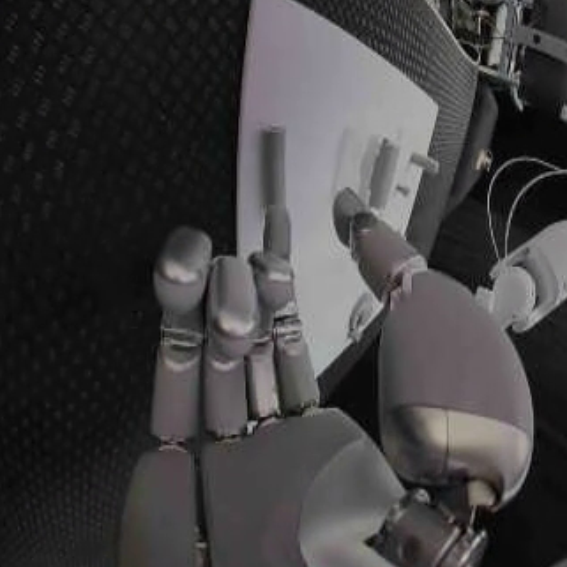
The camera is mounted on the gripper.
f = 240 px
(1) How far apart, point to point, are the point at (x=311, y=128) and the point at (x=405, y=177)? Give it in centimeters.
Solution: 22.6 cm
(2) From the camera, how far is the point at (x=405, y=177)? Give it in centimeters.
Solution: 31.8 cm
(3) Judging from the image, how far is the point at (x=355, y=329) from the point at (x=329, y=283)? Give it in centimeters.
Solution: 14.6 cm
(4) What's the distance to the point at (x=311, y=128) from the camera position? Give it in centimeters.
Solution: 16.6 cm
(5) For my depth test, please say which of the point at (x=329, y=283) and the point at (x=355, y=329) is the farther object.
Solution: the point at (x=355, y=329)
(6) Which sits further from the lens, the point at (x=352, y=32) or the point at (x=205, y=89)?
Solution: the point at (x=352, y=32)
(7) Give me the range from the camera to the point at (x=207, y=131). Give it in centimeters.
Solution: 12.4 cm
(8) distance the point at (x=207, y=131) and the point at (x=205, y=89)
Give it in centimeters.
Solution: 1.9 cm
